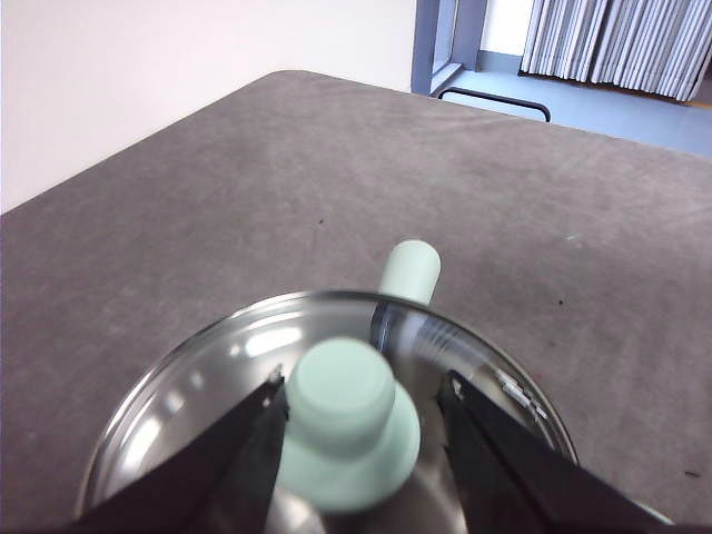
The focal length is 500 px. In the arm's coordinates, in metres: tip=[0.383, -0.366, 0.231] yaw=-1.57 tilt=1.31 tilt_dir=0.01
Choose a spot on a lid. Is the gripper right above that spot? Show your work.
Lid: at (228, 358)
Where the gripper would land: (366, 401)
Gap right in the picture: about -0.061 m
Gap up in the picture: about 0.060 m
Picture right, in the arm's axes = (cos(yaw), sin(yaw)) = (cos(-1.57), sin(-1.57)) = (0.001, -1.000)
Picture up, in the arm's axes = (-sin(yaw), cos(yaw)) = (1.000, 0.001)
Move = gap right * picture right + gap up * picture up = -0.061 * (0.001, -1.000) + 0.060 * (1.000, 0.001) = (0.060, 0.061) m
New position = tip + move = (0.383, -0.366) + (0.060, 0.061) = (0.443, -0.305) m
Distance to move = sqrt(0.060^2 + 0.061^2) = 0.086 m
Lined up (within 0.02 m)? 0.086 >= 0.02, so no
